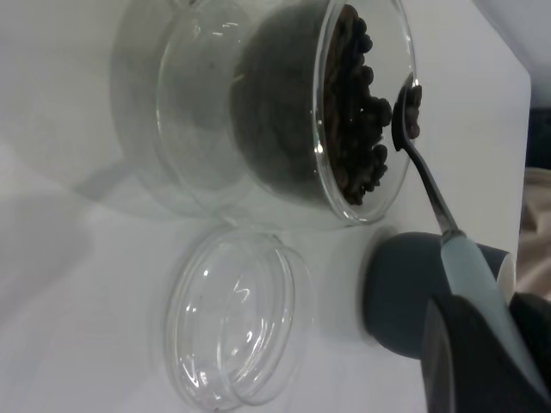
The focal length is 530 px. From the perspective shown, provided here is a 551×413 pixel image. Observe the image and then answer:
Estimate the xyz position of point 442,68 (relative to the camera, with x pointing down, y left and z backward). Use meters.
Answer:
(-0.134, -0.149, -0.494)

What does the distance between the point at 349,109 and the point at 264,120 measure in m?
0.032

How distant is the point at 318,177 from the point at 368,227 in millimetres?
220

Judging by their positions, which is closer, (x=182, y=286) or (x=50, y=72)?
(x=50, y=72)

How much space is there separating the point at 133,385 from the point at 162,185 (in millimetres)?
80

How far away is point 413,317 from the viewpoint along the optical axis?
0.356 meters

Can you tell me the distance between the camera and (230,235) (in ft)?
0.825

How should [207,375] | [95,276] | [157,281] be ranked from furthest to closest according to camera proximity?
[207,375], [157,281], [95,276]

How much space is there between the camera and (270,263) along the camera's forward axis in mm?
281

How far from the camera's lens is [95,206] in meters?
0.189

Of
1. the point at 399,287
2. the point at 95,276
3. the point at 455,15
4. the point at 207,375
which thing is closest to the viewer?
the point at 95,276

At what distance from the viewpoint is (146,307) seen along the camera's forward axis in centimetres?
21.2

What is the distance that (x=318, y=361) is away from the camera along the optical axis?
1.098ft

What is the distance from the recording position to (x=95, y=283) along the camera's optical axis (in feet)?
0.629

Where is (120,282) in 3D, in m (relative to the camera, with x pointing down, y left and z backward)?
(0.027, 0.061, -0.201)

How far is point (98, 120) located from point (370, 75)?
0.333ft

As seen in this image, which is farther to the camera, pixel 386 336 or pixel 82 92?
pixel 386 336

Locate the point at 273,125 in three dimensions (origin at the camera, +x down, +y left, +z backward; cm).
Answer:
(-2.9, 0.3, -17.6)

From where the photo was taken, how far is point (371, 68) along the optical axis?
0.716 ft

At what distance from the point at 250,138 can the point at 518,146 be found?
0.746m

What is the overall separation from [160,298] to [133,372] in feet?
0.100

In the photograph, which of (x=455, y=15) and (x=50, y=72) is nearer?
(x=50, y=72)

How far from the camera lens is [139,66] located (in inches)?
7.88
